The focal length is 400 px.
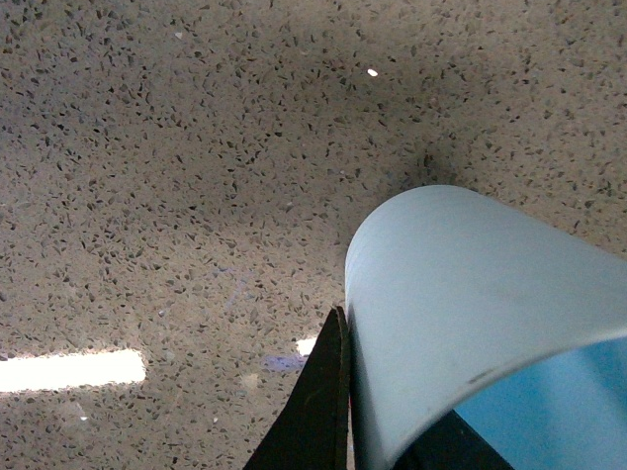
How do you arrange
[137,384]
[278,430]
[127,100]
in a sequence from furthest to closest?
[137,384] → [127,100] → [278,430]

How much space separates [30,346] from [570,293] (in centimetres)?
18.4

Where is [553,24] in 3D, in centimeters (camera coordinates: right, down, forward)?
(8.4, -7.4, 13.8)

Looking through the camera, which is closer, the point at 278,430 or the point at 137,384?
the point at 278,430

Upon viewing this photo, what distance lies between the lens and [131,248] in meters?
0.15

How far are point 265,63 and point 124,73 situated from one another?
0.161 ft

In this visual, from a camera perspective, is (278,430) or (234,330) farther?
(234,330)

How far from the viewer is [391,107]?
0.465 feet

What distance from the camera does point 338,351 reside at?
8.0cm

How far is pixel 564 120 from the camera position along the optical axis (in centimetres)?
14.5

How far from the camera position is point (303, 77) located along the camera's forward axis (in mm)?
139

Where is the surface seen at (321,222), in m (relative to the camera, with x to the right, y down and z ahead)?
(0.003, -0.005, 0.149)

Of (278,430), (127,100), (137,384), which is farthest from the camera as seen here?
(137,384)

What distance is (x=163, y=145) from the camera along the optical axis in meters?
0.14

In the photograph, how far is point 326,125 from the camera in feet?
0.47

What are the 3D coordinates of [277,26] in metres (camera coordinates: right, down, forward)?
(-0.012, -0.071, 0.135)

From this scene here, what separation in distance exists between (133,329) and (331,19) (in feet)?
0.45

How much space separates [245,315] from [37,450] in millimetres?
110

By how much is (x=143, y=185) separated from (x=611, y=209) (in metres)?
0.18

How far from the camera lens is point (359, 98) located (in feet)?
0.46

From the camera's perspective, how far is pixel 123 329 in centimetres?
15.6

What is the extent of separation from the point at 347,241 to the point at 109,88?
0.332ft

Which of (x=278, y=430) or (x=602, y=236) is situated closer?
(x=278, y=430)
